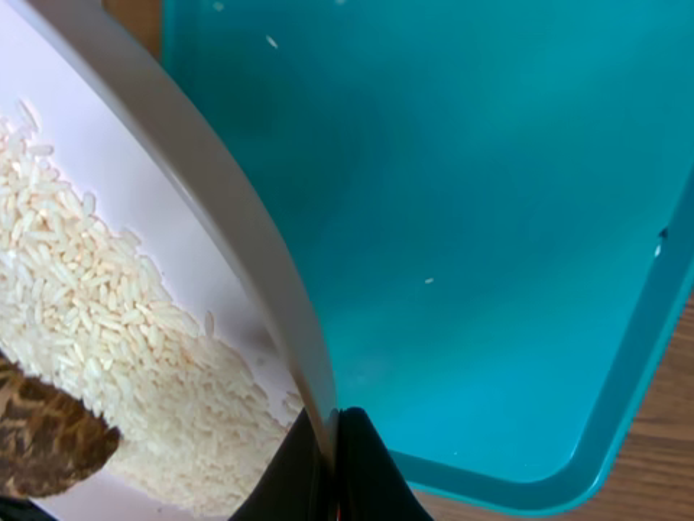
Can you tell how far pixel column 657, row 198 is from the camera? Tell me briefly.
About 25.2 centimeters.
Can you tell how far pixel column 407, row 434 is from the camera? Tell me briefly.
Roughly 32.4 centimeters.
Depth of pixel column 388, row 486 from the viewer? Answer in a sentence.
It's roughly 6.2 centimeters from the lens.
Of pixel column 405, row 414 and pixel column 360, row 112, which is a longer way from the camera? Answer in a sentence.
Pixel column 405, row 414 is further away.
How far is pixel column 657, row 198 from pixel column 388, row 486? Tell me briefly.
Just about 25.6 centimeters.
How far into the scene is pixel column 654, row 465, counting from the camera? Tell me briefly.
29.8 centimeters, roughly.
